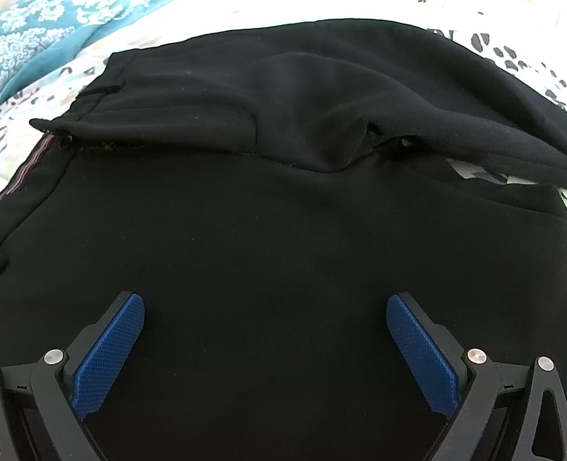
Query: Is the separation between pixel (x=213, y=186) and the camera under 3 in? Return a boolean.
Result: false
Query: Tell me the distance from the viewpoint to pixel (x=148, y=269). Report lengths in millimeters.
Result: The depth is 109 mm.
